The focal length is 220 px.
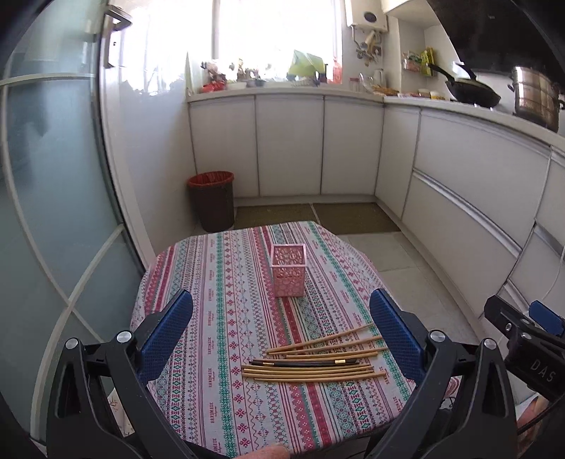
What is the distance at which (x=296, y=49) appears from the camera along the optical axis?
3.764 ft

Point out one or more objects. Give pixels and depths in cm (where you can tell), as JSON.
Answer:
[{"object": "glass door", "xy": [53, 212]}, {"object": "red liner", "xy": [212, 178]}, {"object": "pink perforated holder", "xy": [288, 270], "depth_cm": 44.2}, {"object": "patterned tablecloth", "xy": [226, 318], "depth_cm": 43.8}]

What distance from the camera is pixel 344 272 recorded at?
55.6 cm

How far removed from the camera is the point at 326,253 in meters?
0.628

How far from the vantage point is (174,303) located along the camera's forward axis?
92mm

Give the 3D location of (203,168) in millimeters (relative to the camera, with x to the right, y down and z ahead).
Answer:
(-500, -392, 1274)

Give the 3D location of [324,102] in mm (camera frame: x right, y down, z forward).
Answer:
(248, -755, 1110)

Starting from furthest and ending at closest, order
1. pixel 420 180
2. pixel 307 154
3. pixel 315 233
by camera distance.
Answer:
1. pixel 307 154
2. pixel 420 180
3. pixel 315 233

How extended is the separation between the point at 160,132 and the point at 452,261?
135.3 cm

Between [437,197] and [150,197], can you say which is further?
[437,197]

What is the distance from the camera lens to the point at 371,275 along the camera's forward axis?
21.26 inches

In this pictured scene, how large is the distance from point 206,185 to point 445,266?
3.943ft

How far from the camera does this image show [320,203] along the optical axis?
4.882ft

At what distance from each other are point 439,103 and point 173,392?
49.01 inches

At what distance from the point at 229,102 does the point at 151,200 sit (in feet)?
2.423

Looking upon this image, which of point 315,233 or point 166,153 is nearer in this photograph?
point 315,233

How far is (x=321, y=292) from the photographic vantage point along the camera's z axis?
0.498 m

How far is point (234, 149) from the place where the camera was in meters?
1.227
